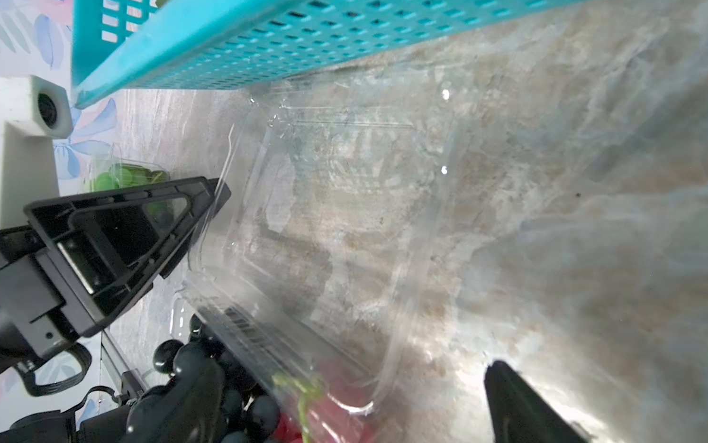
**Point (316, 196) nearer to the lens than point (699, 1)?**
Nope

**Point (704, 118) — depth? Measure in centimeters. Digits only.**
9.5

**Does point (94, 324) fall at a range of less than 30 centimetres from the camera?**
Yep

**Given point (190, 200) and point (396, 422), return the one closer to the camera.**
point (396, 422)

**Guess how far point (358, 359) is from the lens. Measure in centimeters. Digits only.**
20.5

